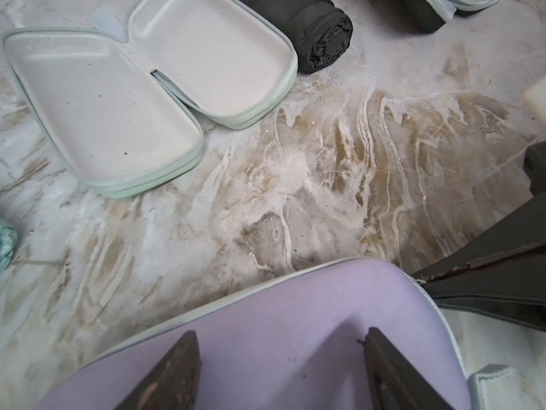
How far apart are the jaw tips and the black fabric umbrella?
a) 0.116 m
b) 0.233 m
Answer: b)
